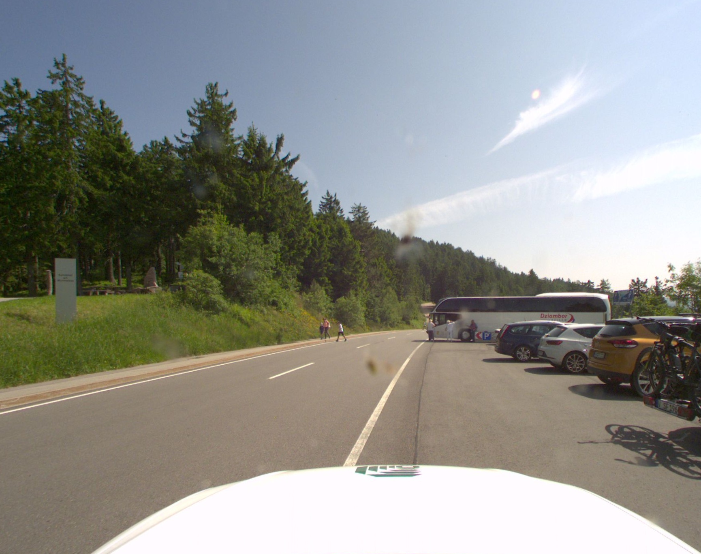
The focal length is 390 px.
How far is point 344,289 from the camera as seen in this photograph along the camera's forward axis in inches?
2317

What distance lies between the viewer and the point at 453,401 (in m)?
7.00

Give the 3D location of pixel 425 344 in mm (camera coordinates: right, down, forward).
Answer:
(4912, 4377, 25113)

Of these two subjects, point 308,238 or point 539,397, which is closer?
point 539,397

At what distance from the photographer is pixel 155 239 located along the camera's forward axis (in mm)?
44366

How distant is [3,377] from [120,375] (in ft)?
8.21

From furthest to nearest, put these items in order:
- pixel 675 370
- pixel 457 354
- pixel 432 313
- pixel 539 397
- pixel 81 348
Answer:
pixel 432 313, pixel 457 354, pixel 81 348, pixel 539 397, pixel 675 370

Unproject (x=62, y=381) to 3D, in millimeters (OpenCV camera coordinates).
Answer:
(-7639, 2780, 10911)

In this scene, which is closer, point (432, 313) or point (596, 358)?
point (596, 358)

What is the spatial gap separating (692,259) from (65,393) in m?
24.0

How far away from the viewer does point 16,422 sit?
655 cm

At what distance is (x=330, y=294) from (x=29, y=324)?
4300 cm

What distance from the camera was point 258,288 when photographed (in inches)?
1223

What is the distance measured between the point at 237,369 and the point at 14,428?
6.93 metres

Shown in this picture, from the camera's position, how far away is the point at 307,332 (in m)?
33.8

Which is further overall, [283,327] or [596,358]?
[283,327]

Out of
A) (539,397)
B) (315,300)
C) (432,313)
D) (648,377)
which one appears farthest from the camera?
(315,300)

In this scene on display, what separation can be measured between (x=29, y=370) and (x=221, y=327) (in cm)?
1121

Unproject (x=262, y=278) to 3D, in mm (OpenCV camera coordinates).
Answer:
(-6499, 192, 30160)

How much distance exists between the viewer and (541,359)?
12.0 meters

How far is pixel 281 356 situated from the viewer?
17531 mm

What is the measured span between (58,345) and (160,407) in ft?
23.1

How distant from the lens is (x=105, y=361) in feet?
45.1
